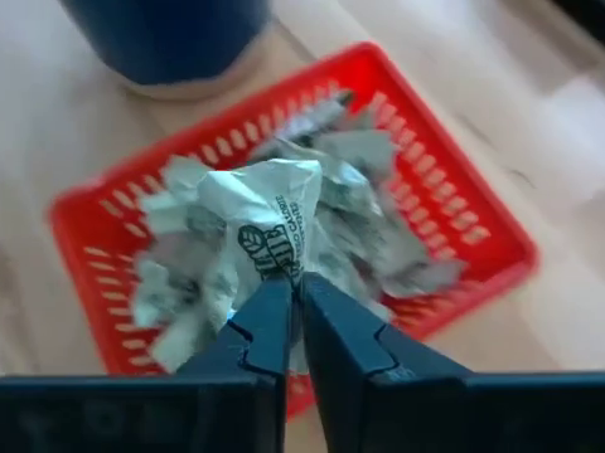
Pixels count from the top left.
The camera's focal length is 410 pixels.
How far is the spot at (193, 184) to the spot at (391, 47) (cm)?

15.3

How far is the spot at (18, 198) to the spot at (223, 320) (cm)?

15.3

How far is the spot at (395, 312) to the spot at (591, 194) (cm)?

12.8

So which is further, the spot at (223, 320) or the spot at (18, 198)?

spot at (18, 198)

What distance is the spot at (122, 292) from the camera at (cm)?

16.7

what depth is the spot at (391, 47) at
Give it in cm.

24.3

